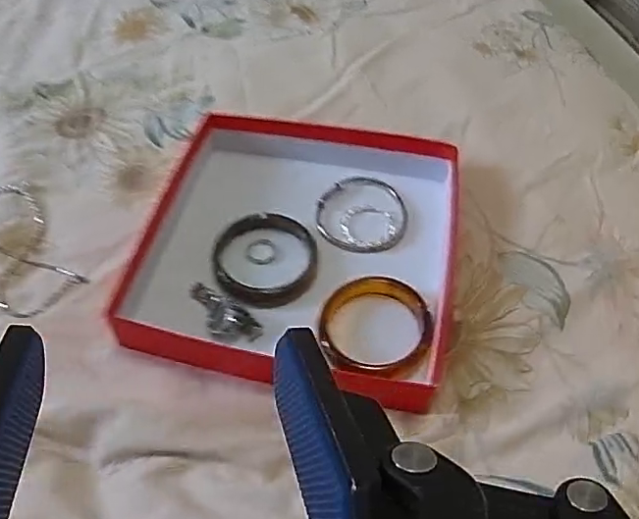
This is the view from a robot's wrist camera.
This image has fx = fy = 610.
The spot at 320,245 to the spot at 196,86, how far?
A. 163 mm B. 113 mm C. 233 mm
C

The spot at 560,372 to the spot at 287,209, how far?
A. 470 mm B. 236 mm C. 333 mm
B

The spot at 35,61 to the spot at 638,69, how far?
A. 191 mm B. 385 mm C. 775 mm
C

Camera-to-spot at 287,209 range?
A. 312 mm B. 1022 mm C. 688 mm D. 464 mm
D

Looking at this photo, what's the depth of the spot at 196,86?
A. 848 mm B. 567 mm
B

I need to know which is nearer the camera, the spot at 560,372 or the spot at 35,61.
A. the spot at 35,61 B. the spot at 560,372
B

